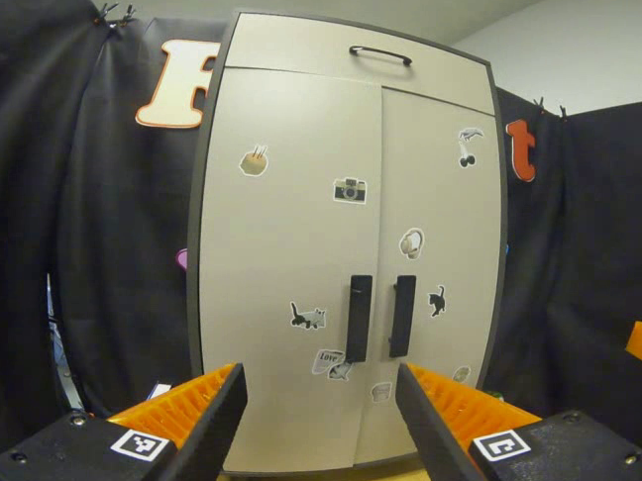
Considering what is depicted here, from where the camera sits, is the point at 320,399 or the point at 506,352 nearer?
the point at 320,399

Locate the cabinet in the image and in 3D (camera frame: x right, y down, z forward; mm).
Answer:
(350,244), at (40, 7, 431)

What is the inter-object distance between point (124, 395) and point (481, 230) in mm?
991

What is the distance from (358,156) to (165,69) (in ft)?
2.013

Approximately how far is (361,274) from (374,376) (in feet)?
0.620

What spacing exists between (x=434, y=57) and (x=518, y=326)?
96.1 centimetres

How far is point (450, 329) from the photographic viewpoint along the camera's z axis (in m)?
0.473

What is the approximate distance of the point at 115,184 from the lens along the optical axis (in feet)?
2.086

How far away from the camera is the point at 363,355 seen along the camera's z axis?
420 mm

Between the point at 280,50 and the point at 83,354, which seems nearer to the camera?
the point at 280,50

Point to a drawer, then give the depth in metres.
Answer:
[374,61], 0.451 metres

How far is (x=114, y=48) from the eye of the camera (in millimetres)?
593

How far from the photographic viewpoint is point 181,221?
0.693m

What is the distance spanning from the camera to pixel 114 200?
0.639 meters

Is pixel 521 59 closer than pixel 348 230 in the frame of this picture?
No

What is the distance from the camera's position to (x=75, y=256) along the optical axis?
59.2cm

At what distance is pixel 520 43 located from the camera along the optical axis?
1431 millimetres

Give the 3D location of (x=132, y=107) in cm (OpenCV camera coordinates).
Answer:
(-47.7, -37.5, 62.7)

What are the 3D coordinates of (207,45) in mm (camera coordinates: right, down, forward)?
(-306, -591, 655)
